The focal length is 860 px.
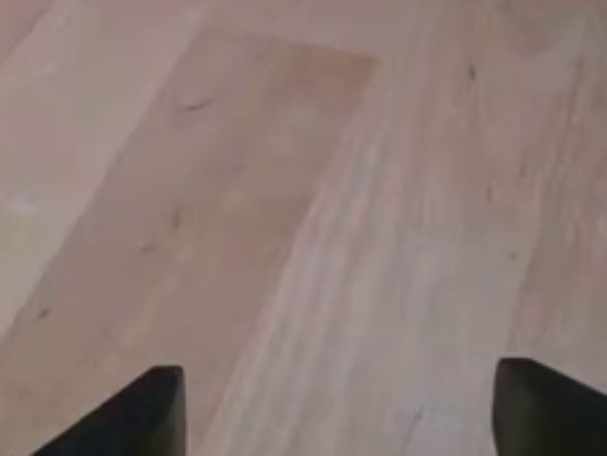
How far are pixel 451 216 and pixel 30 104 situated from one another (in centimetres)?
10.9

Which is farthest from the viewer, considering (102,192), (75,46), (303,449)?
(75,46)

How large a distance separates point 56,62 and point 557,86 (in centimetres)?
12.6

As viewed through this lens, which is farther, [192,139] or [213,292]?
[192,139]

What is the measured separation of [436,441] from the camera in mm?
150

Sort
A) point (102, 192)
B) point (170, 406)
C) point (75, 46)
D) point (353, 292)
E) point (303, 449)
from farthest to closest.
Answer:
point (75, 46) > point (102, 192) > point (353, 292) > point (303, 449) > point (170, 406)

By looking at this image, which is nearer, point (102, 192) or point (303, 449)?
point (303, 449)

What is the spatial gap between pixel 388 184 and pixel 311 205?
0.057ft

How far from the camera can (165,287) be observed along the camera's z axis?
175mm

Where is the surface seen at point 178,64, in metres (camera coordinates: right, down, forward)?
(-0.032, -0.042, 0.219)

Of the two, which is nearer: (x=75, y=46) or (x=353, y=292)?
(x=353, y=292)

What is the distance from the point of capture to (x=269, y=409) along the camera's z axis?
156 millimetres

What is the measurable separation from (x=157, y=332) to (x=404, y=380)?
0.049 meters

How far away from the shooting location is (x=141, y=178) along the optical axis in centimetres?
19.5

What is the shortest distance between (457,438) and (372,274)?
38 millimetres

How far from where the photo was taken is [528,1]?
0.224 meters

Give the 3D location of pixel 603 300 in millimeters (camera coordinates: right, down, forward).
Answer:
(57, 14, 167)

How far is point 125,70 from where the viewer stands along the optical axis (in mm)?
219

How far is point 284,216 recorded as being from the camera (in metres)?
0.185

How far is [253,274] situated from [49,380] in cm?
4.5

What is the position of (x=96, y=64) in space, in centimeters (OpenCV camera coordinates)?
(-5.4, -4.2, 22.2)

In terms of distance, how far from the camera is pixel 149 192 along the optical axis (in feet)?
0.631

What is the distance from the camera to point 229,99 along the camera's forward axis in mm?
210
